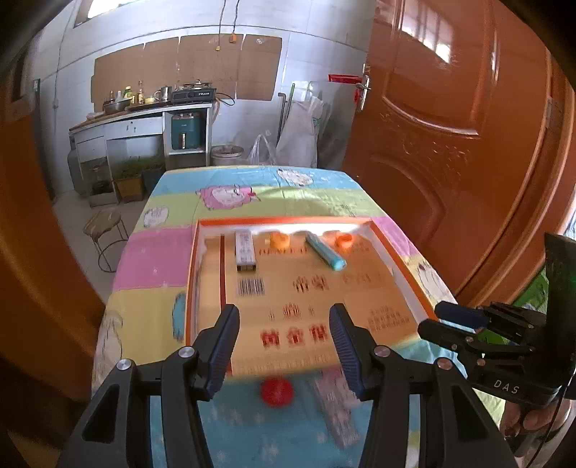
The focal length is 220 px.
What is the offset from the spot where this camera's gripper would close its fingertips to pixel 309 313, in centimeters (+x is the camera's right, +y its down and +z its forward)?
(2.8, 3.7, 12.2)

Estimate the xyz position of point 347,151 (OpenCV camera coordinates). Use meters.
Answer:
(0.309, -0.508, 1.003)

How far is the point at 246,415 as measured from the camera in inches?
6.32

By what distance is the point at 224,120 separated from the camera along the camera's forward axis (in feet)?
5.322

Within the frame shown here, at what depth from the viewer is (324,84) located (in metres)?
1.588

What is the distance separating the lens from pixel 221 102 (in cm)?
152.3

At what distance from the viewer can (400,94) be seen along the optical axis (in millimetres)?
588

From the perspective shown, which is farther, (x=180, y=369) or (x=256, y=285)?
(x=256, y=285)

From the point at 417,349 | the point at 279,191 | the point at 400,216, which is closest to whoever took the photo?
the point at 417,349

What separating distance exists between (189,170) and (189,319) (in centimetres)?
46.2

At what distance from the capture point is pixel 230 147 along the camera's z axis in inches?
68.83

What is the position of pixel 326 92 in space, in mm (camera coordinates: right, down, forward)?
(372, -1462, 1625)

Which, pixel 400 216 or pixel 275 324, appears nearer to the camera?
pixel 275 324

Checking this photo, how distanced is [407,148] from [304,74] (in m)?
1.567

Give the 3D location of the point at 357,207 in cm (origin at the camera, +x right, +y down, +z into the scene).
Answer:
(16.2, -10.0, 47.8)

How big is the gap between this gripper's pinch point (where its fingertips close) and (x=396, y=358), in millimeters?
74

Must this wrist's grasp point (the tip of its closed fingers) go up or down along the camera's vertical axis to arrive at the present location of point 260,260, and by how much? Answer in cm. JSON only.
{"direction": "up", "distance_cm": 2.2}

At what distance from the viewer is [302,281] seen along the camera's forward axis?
283 millimetres

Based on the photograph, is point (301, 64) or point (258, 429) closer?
point (258, 429)

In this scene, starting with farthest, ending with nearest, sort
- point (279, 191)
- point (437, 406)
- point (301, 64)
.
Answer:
point (301, 64) → point (279, 191) → point (437, 406)

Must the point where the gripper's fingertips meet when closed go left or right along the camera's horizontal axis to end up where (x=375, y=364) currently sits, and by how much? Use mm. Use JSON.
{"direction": "right", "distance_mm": 34}

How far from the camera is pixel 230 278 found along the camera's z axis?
0.269 m

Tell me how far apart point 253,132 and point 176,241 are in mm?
1806

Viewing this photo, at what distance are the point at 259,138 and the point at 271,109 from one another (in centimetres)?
80.7

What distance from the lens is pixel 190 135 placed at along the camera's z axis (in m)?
1.367

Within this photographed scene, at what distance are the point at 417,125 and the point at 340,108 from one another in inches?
40.20

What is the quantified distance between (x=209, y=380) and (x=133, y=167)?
198.2 centimetres
